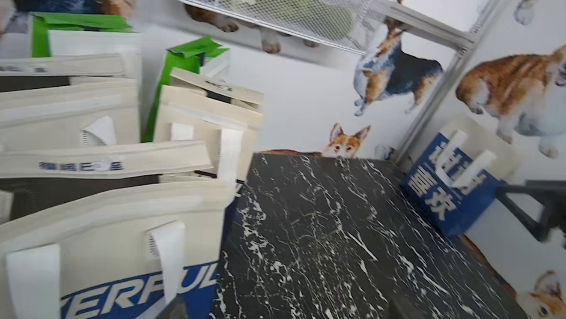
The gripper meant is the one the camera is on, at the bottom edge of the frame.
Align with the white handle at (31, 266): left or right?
left
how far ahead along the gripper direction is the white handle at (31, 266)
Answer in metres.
0.066m
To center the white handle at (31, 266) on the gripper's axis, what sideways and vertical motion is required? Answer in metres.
left 0.160m, down 0.052m
